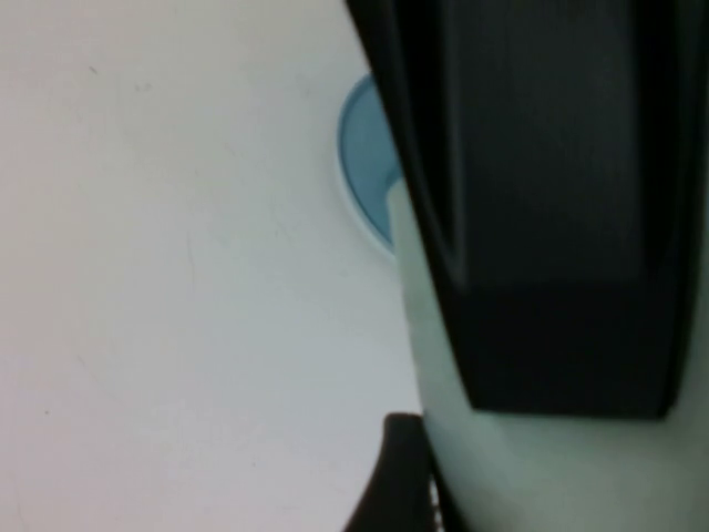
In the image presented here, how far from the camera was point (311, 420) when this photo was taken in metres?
0.351

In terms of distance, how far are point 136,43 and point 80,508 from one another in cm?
27.7

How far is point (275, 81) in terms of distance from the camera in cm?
44.4

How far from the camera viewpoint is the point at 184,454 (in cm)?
32.5

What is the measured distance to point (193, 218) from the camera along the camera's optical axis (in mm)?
382

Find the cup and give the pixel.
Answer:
[521,467]

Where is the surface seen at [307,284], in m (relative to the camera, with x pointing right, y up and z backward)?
(-0.022, -0.006, -0.387)

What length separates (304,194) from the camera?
413mm

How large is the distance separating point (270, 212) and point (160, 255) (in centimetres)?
7.1

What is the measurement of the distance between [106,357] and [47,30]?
213 mm

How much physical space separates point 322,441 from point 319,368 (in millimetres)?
39

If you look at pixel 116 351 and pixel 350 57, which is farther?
pixel 350 57

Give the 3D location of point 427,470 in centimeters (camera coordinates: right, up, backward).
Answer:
(1.1, -2.6, -9.0)

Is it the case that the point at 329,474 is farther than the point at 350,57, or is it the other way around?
the point at 350,57

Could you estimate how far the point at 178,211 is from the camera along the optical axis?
1.251 ft

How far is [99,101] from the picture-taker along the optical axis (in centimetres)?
39.8

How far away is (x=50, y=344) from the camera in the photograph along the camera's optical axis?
1.080 feet
